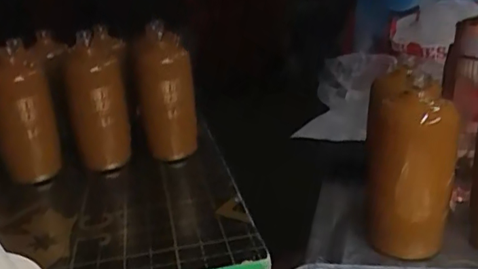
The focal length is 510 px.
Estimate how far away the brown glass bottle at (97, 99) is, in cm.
77.6
